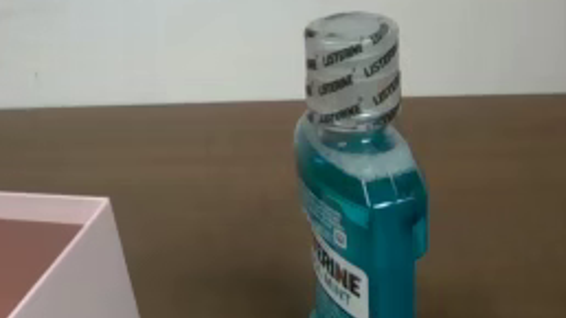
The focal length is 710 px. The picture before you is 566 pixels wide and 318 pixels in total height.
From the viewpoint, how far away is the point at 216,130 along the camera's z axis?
598 millimetres

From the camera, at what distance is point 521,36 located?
0.587 metres

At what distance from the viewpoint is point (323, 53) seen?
9.20 inches

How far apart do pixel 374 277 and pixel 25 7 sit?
497mm

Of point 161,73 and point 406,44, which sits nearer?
point 406,44

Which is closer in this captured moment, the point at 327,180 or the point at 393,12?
the point at 327,180

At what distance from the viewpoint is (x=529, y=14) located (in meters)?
0.578

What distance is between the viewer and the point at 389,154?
243 millimetres

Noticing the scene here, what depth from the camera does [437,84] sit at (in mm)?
618

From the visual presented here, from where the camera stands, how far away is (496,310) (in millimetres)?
365

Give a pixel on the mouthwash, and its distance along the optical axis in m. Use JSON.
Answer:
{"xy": [360, 266], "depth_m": 0.250}

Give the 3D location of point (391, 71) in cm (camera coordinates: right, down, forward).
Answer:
(3.6, -2.9, 23.7)

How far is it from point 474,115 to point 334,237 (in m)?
0.360

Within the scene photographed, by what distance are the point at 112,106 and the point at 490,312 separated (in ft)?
1.390

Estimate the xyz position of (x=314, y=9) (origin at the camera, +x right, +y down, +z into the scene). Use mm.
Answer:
(27, -125, 601)

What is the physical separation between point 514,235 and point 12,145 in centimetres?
41.5

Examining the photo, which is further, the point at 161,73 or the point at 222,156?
the point at 161,73

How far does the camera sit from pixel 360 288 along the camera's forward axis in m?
0.256
